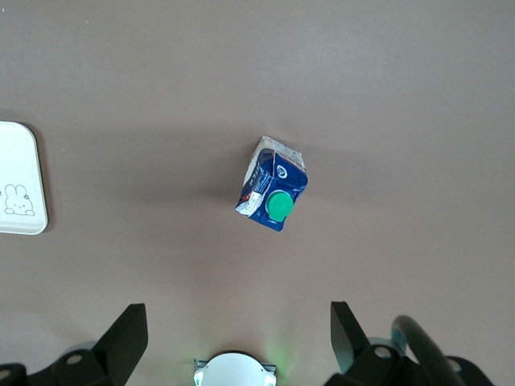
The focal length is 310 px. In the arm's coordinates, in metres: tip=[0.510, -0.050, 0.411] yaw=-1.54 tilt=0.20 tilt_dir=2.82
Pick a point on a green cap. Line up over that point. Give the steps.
Green cap: pixel (279, 203)
Where the gripper would land: (260, 190)
Gap right in the picture: about 0.022 m
Gap up in the picture: about -0.016 m
Picture right, in the arm's axes = (cos(yaw), sin(yaw)) = (cos(-1.54), sin(-1.54)) = (0.031, -1.000)
Picture up, in the arm's axes = (-sin(yaw), cos(yaw)) = (1.000, 0.031)
Move = gap right * picture right + gap up * picture up = 0.022 * (0.031, -1.000) + (-0.016) * (1.000, 0.031) = (-0.015, -0.022) m
New position = tip + move = (0.510, -0.050) + (-0.015, -0.022) = (0.495, -0.072) m
Length of the move = sqrt((-0.015)^2 + (-0.022)^2) = 0.027 m
Lined up to begin with (within 0.02 m)? 0.027 >= 0.02, so no
